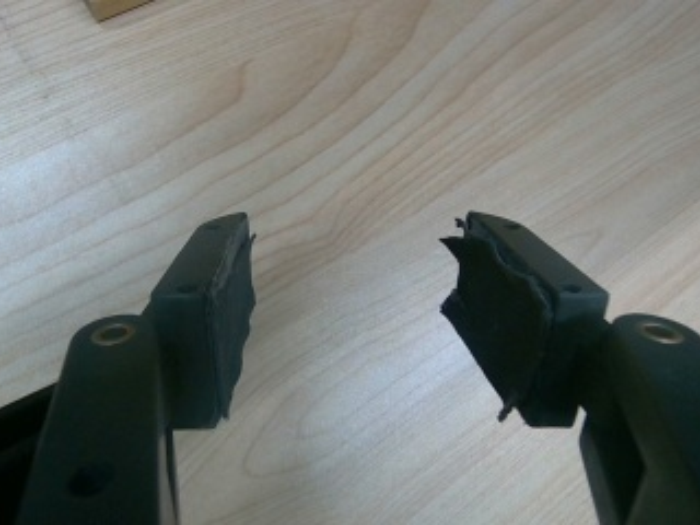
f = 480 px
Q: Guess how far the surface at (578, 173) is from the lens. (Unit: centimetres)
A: 21.3
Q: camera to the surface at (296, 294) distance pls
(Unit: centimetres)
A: 17.2
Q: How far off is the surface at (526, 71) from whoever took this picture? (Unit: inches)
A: 8.5
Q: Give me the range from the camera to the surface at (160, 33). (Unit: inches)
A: 6.9
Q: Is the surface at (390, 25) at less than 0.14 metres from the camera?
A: no
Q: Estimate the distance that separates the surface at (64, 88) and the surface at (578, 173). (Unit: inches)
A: 8.2
